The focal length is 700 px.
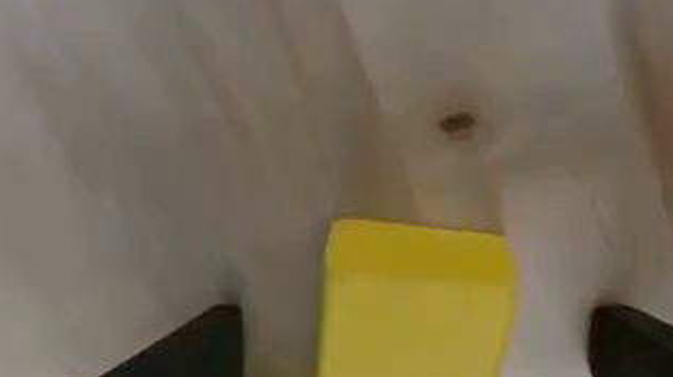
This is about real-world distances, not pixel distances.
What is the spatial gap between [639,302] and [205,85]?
63 millimetres

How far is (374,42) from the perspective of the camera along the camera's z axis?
0.081m

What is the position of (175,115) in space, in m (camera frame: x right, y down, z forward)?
(-0.019, -0.009, 0.086)

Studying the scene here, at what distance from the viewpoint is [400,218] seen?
89mm

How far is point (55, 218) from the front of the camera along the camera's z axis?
92mm

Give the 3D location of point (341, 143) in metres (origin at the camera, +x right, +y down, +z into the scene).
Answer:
(0.001, -0.005, 0.086)

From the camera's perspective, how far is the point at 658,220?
0.087 meters

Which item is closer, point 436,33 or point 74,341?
point 436,33

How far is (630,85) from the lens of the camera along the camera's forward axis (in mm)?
81

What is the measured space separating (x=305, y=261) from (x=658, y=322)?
0.050 m

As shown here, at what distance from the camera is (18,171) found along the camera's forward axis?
0.090 m

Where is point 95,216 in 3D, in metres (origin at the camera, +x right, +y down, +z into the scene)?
(-0.031, 0.004, 0.092)

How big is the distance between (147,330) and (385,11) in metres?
0.054

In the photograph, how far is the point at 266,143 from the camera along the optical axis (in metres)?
0.086

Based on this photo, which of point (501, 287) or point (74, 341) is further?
point (74, 341)

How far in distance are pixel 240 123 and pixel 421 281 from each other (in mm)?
29

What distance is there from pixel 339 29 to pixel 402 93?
0.41 inches

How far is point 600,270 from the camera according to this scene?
9.0 cm

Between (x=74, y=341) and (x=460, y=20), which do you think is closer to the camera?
(x=460, y=20)

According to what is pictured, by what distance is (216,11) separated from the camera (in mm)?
81

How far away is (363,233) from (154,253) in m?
0.028
